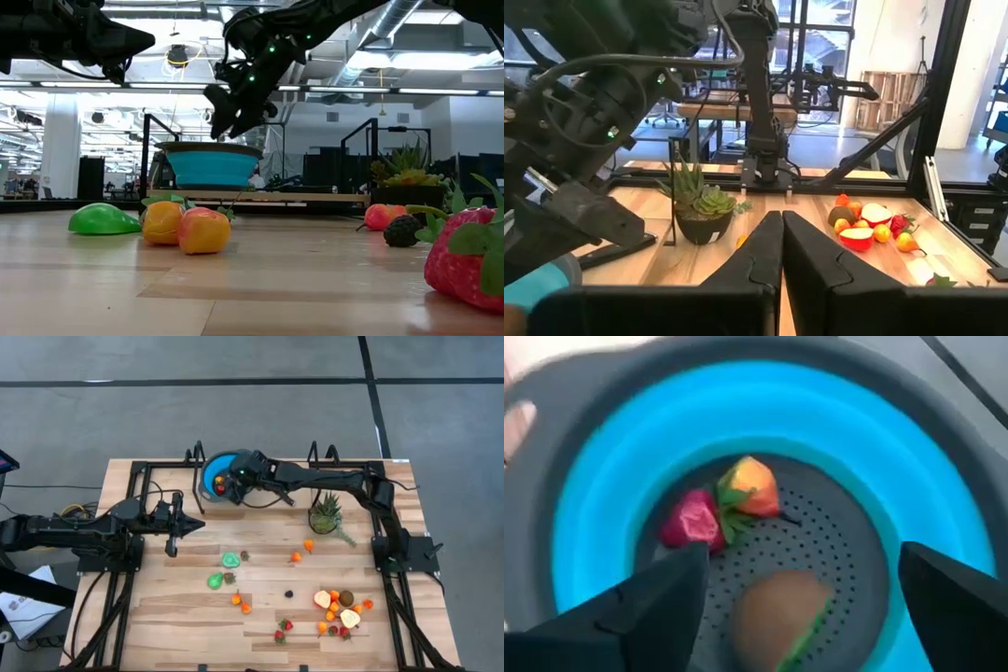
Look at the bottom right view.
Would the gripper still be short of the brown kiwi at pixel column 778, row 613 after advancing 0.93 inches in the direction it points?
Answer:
Yes.
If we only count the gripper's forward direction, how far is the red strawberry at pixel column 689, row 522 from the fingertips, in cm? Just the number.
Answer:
7.8
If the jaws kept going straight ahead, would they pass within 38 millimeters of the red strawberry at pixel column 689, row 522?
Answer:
No.
